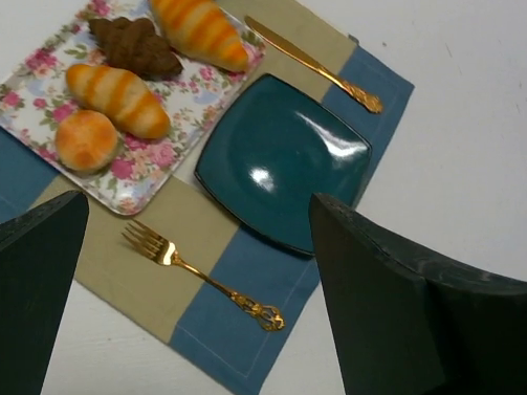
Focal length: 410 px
Fingertips to the gold fork seen at (198, 271): how far? Answer in a sentence. -> The gold fork seen at (198, 271) sits 12.4 inches from the gripper's fingertips.
If I wanted my jaws lined up with the floral tray seen at (41, 72), how far would I slide sideways? Answer in a sentence. -> To be in line with the floral tray seen at (41, 72), the fingertips should slide 7.7 inches left.
Tell me whether the jaws would still fall short of the striped roll seen at (118, 99) once pushed 23 inches along their axis. -> no
How long is a straight line from the fingertips to the empty teal square plate seen at (282, 159)? Answer in a sentence. -> Distance from the claw tips to the empty teal square plate seen at (282, 159) is estimated at 14.1 inches.
Does the brown chocolate croissant seen at (133, 46) lie closer than 30 inches to the tips of the claw? -> yes
Along the line the hand is pointing, how far ahead of the fingertips does the striped croissant seen at (198, 27) lie? Answer in a sentence. -> In the pointing direction, the distance still to close between the jaws and the striped croissant seen at (198, 27) is 13.8 inches.
Tell me whether the round bun seen at (87, 139) is left or right of the end effector. Answer in a sentence. -> The round bun seen at (87, 139) lies to the gripper's left.
Along the line the hand is pointing, how far ahead of the fingertips does the round bun seen at (87, 139) lie? Answer in a sentence. -> The forward distance from the fingertips along the gripper's pointing direction to the round bun seen at (87, 139) is 7.9 inches.
